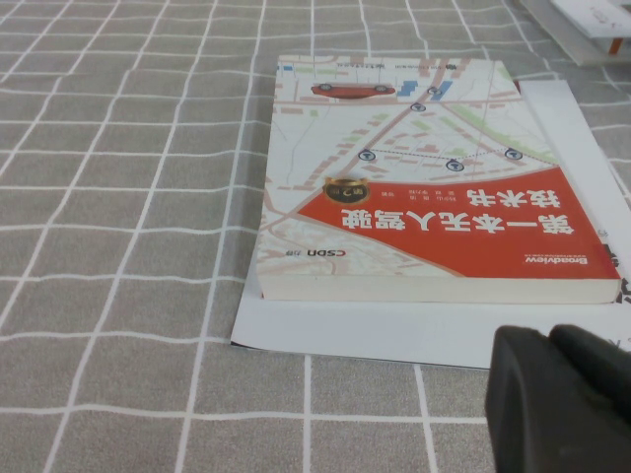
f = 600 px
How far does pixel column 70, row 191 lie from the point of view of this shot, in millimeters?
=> Estimated at 374 mm.
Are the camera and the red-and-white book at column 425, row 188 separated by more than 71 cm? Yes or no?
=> no
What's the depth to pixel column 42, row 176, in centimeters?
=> Roughly 38.7 cm.
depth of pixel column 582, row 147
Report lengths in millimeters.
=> That's 380 mm.
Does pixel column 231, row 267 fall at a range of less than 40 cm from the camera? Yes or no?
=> yes
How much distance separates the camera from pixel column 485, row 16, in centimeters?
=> Depth: 54.7 cm.
